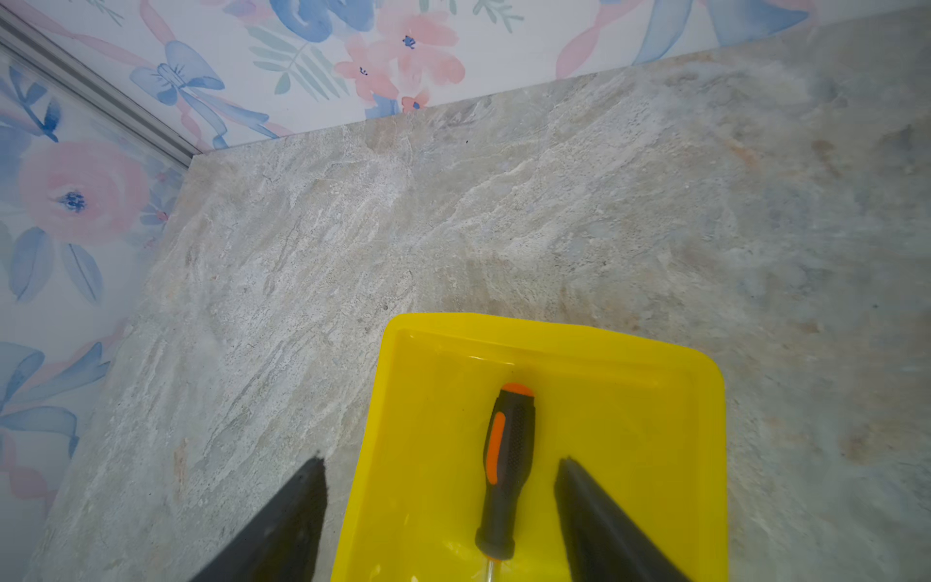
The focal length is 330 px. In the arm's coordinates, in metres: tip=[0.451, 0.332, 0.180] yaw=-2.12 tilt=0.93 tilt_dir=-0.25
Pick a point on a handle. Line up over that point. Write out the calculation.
Handle: at (506, 453)
Spot straight below the gripper: (512, 456)
Error right in the image: about -0.003 m
Error up in the image: about 0.002 m
Image right, in the arm's axes = (cos(yaw), sin(yaw)) = (cos(-2.12), sin(-2.12)) = (-0.522, -0.853)
Image up, in the arm's axes = (-sin(yaw), cos(yaw)) = (0.853, -0.522)
Move = error right * image right + error up * image up = -0.003 * (-0.522, -0.853) + 0.002 * (0.853, -0.522) = (0.003, 0.002) m
Target = tip + move = (0.451, 0.332) + (0.003, 0.002) = (0.454, 0.334) m
Length of the move = sqrt(0.003^2 + 0.002^2) = 0.004 m
Lined up already (within 0.02 m)? 0.004 < 0.02, so yes
